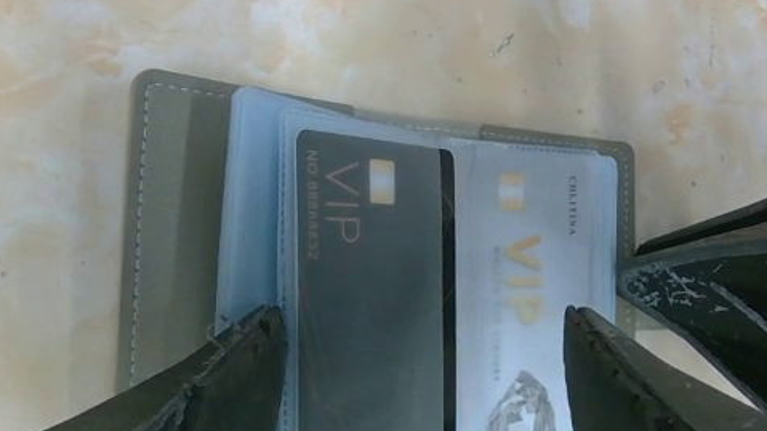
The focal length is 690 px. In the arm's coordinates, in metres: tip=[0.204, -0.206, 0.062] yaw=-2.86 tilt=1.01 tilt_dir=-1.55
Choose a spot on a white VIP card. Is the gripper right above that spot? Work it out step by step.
White VIP card: at (537, 194)
Spot straight below the gripper: (387, 321)
Offset right in the picture: about 0.050 m
Offset up in the picture: about 0.037 m
Picture right, in the arm's axes = (cos(yaw), sin(yaw)) = (cos(-2.86), sin(-2.86)) = (-0.961, -0.278)
Picture up, in the arm's axes = (-sin(yaw), cos(yaw)) = (0.278, -0.961)
Move = offset right * picture right + offset up * picture up = 0.050 * (-0.961, -0.278) + 0.037 * (0.278, -0.961) = (-0.038, -0.049) m
Target = tip + move = (0.204, -0.206) + (-0.038, -0.049) = (0.166, -0.255) m
Length of the move = sqrt((-0.038)^2 + (-0.049)^2) = 0.062 m
Lined up (within 0.02 m)? 0.062 >= 0.02, so no
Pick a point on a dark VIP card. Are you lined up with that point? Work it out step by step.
Dark VIP card: at (375, 186)
Spot straight below the gripper: (387, 321)
Offset right in the picture: about -0.005 m
Offset up in the picture: about 0.033 m
Picture right, in the arm's axes = (cos(yaw), sin(yaw)) = (cos(-2.86), sin(-2.86)) = (-0.961, -0.278)
Picture up, in the arm's axes = (-sin(yaw), cos(yaw)) = (0.278, -0.961)
Move = offset right * picture right + offset up * picture up = -0.005 * (-0.961, -0.278) + 0.033 * (0.278, -0.961) = (0.014, -0.030) m
Target = tip + move = (0.204, -0.206) + (0.014, -0.030) = (0.218, -0.236) m
Length of the move = sqrt(0.014^2 + (-0.030)^2) = 0.033 m
Lined up (within 0.02 m)? 0.033 >= 0.02, so no
